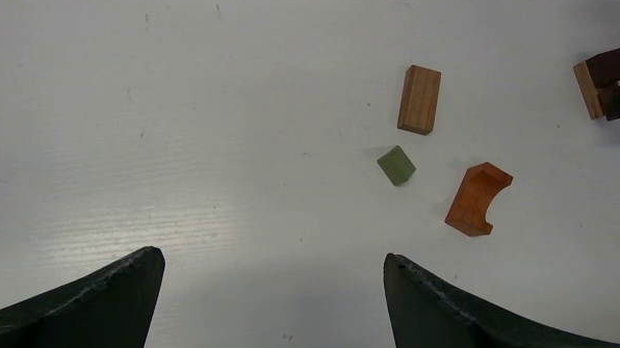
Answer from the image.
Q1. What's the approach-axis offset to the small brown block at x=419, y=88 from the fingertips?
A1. Still 0.248m.

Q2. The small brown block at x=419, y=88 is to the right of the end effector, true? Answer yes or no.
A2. yes

